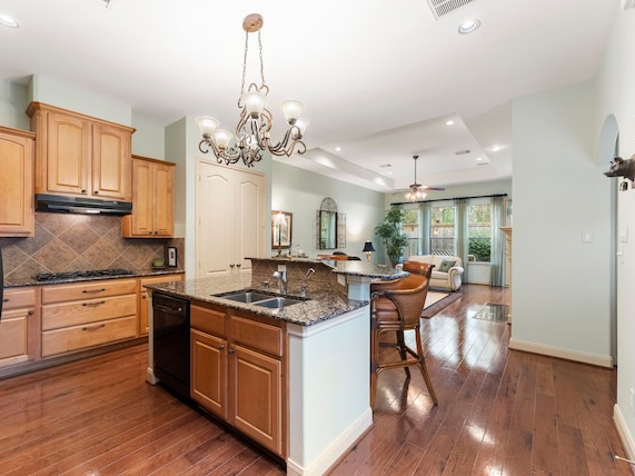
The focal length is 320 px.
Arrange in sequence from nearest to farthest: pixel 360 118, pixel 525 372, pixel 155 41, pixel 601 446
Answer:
pixel 601 446
pixel 155 41
pixel 525 372
pixel 360 118

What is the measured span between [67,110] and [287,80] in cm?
228

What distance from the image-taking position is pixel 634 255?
6.45 feet

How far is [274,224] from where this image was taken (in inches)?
254

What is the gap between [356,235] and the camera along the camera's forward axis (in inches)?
364

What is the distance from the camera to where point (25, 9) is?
7.10 feet

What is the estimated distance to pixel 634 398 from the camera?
6.30ft

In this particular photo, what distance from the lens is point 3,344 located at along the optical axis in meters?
2.69

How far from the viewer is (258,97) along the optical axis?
2.13 meters

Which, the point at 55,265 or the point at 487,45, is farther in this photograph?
the point at 55,265

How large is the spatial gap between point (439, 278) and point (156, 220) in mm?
6195

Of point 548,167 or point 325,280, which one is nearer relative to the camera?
point 325,280

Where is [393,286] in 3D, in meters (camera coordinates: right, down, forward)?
(0.61, 0.39, 2.62)

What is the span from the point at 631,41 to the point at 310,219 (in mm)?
5933

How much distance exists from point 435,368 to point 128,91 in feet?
14.1

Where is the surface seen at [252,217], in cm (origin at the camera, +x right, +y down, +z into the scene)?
(-100, -32, 486)

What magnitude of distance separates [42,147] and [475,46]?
13.4 ft

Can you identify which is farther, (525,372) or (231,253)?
(231,253)

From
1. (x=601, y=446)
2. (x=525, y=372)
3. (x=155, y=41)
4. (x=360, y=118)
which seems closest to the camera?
(x=601, y=446)

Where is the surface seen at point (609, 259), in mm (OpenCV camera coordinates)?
(2852, 212, 3234)

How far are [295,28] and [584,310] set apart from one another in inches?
151

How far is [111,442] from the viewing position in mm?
1950

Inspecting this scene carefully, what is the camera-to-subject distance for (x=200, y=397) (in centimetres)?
220
